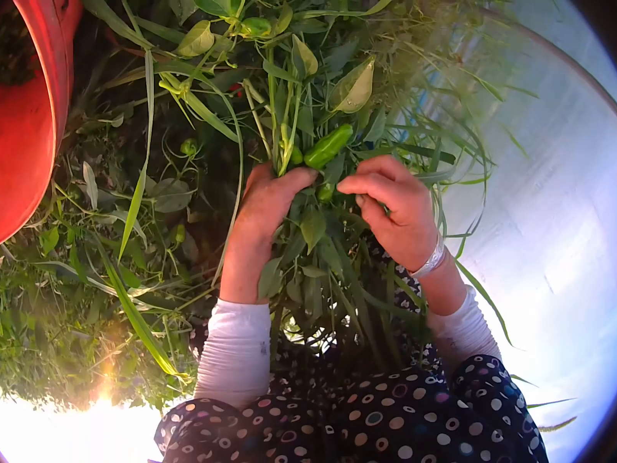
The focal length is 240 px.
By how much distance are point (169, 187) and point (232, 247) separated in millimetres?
130

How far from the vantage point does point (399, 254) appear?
22.4 centimetres

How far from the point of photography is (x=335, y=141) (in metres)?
0.221

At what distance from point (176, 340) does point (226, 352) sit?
0.401 ft

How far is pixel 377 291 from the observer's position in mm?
367

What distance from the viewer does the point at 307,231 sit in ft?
0.784

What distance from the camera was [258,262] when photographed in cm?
24.8

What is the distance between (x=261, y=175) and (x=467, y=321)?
0.297 meters

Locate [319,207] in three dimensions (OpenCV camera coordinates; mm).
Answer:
(12, -28, 272)

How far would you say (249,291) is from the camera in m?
0.244

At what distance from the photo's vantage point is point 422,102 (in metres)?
0.511

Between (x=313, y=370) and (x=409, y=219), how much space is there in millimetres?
316

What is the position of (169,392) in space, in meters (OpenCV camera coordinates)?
(-0.291, 0.350, 0.357)

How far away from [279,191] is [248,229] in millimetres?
48

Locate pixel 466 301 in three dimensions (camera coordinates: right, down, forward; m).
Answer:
(0.193, 0.083, 0.231)

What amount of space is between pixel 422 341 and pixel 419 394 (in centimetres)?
19.7

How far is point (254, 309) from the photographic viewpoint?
24.8 cm

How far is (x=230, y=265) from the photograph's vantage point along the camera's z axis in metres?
0.235
